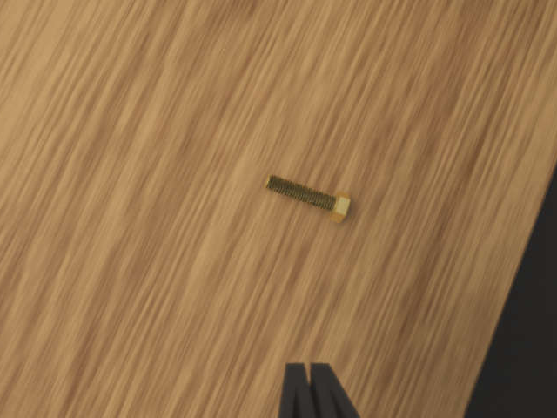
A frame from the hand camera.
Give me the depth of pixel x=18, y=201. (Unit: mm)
193

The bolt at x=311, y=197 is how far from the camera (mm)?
203

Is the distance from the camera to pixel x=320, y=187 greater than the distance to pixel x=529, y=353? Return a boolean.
False

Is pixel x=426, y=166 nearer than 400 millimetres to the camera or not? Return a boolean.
True

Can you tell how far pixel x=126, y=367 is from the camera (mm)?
195

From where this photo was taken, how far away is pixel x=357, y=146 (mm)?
214

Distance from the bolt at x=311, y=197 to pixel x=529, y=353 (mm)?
355

